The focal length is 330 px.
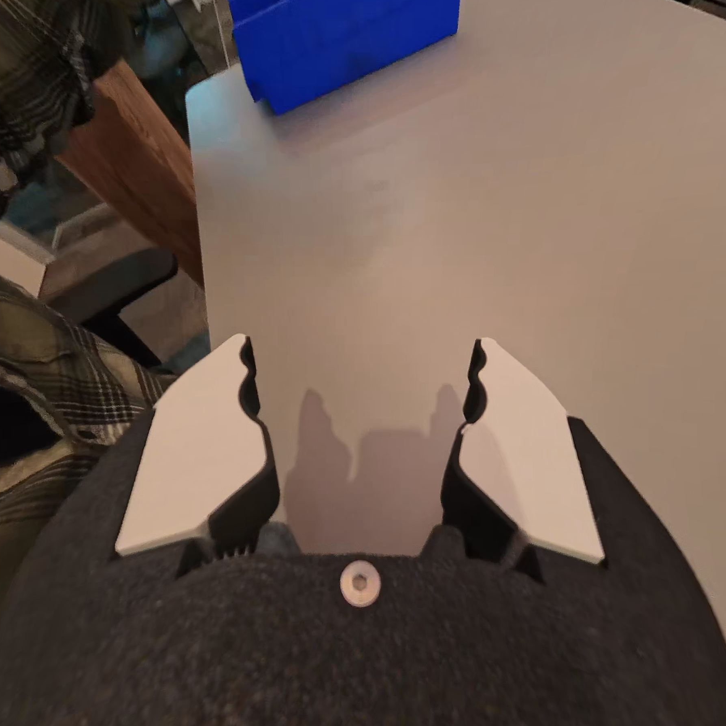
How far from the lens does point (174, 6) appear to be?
10.789 feet

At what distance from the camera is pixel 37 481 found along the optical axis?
0.692ft

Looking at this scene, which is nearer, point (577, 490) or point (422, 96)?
point (577, 490)

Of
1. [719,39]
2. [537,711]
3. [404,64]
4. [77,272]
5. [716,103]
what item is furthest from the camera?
[77,272]

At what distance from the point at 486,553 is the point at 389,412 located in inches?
6.59

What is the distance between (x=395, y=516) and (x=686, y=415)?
0.18 meters

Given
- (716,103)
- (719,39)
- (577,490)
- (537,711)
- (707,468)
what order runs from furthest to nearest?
(719,39) → (716,103) → (707,468) → (577,490) → (537,711)

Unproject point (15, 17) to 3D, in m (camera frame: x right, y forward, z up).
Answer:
(-0.294, 0.271, 0.293)

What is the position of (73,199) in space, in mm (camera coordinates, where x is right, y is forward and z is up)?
(-1937, 2162, 1097)

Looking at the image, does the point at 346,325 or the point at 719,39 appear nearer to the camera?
the point at 346,325

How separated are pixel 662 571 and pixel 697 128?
1.278 feet

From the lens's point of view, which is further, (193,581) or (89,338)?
(89,338)

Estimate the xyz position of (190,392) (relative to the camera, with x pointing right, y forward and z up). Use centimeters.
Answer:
(-4.9, 9.2, -0.8)

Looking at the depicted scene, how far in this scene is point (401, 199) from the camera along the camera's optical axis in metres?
0.32

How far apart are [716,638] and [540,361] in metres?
0.19

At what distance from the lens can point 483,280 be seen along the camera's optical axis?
26.2 centimetres

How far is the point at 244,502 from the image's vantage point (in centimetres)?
6.6

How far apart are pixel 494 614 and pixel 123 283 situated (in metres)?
0.58

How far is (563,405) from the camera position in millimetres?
209

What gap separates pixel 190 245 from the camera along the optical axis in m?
0.83

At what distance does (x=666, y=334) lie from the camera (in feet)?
0.69

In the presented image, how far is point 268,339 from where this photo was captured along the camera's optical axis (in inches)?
11.55

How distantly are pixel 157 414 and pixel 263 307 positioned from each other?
240 mm
